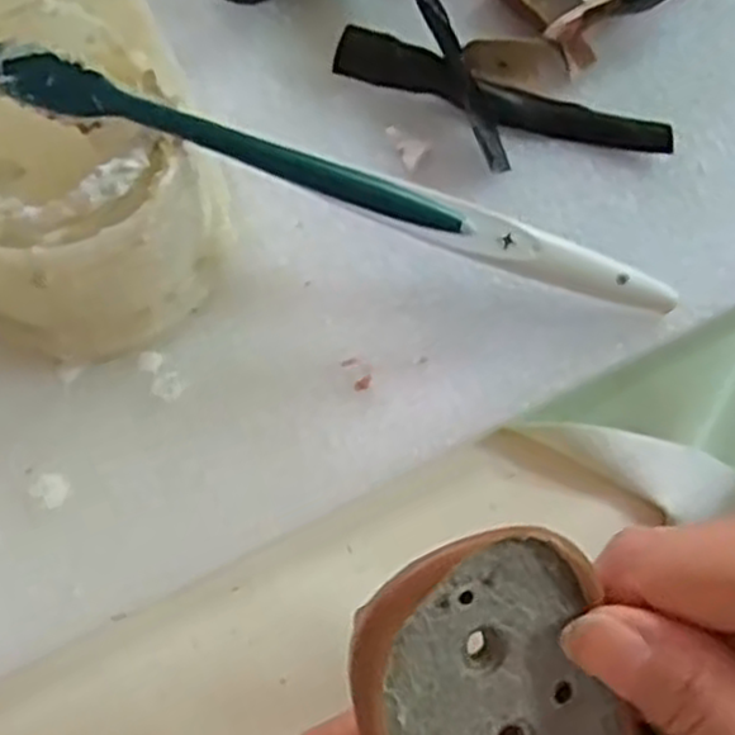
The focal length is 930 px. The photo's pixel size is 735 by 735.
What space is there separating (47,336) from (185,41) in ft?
0.401

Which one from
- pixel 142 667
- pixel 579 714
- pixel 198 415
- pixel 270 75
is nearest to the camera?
pixel 579 714

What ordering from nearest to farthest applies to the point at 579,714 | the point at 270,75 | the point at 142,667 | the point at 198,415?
the point at 579,714 → the point at 142,667 → the point at 198,415 → the point at 270,75

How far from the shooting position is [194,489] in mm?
244

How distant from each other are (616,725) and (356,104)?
20.2 centimetres

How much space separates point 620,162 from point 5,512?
204 millimetres

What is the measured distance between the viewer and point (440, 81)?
0.294 metres

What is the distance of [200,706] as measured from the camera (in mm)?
227

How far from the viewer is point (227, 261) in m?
0.270

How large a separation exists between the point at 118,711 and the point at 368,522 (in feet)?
0.253

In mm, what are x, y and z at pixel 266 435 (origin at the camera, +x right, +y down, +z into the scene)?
(-27, 18, 250)

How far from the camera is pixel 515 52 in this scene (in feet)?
0.990

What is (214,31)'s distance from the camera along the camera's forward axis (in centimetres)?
32.0

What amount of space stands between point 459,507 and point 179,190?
0.112m

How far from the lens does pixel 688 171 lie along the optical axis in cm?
28.7

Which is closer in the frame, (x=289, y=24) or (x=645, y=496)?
(x=645, y=496)

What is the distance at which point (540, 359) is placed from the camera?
26.0 centimetres

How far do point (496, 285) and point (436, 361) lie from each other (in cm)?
3.0

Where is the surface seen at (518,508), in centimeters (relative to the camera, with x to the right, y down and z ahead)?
(4.1, 3.9, 25.1)

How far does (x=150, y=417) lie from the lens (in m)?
0.253

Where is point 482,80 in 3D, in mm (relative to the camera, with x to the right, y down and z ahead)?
(37, -92, 301)

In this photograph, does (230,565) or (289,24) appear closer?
(230,565)
